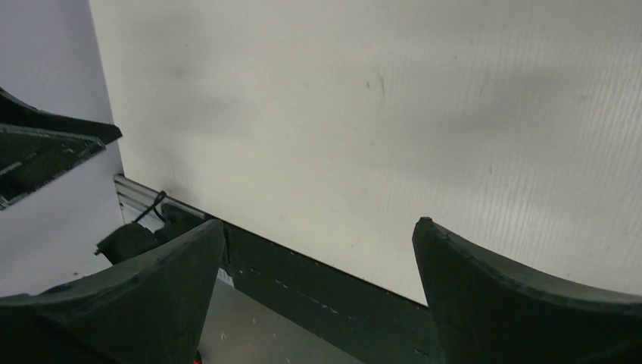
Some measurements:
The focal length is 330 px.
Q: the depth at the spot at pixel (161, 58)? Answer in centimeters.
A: Roughly 51.5 centimeters.
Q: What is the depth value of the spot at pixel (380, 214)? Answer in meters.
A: Close to 0.362 meters.
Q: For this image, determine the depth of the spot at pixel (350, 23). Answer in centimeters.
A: Maybe 31.7 centimeters.
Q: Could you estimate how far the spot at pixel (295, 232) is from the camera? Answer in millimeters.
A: It's 451 millimeters away.
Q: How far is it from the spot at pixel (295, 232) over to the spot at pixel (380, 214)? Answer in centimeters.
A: ~13.9 centimeters
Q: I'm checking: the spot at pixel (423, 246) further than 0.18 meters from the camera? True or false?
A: false
